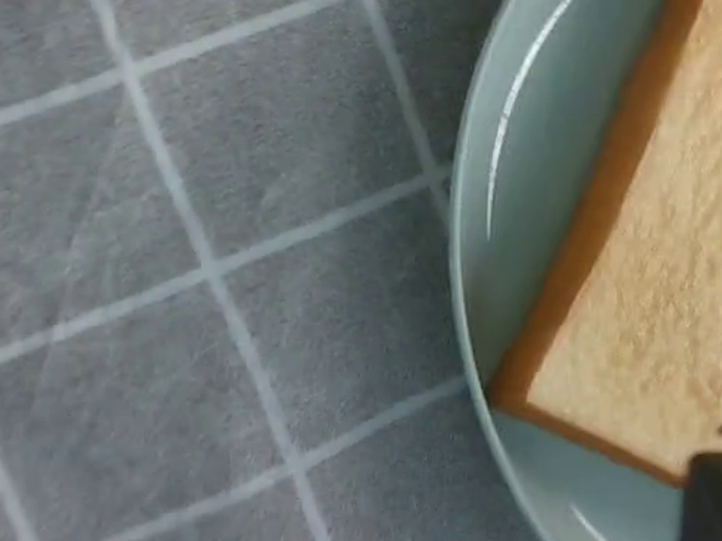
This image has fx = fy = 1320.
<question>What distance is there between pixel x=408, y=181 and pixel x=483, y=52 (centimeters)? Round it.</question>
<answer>3 centimeters</answer>
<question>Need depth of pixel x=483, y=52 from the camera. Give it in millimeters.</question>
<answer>236 millimeters</answer>
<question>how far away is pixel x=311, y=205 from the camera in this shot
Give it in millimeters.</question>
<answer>233 millimeters</answer>
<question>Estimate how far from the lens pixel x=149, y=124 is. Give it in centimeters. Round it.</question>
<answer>22 centimeters</answer>
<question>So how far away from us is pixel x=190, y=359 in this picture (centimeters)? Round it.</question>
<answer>23 centimeters</answer>
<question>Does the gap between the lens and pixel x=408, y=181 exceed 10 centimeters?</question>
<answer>yep</answer>
